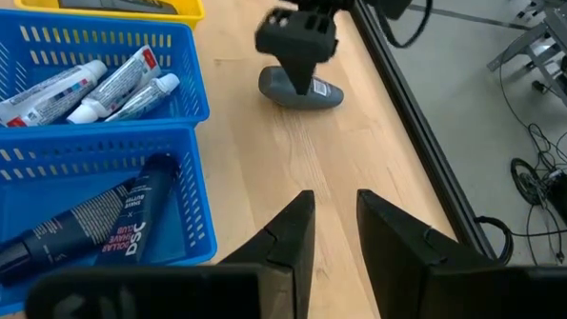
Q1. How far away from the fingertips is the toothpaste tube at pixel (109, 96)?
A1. 0.260 meters

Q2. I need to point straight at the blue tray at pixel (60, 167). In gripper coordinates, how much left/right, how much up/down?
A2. left 0.205 meters and down 0.043 meters

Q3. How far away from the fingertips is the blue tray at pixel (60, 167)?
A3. 0.244 meters

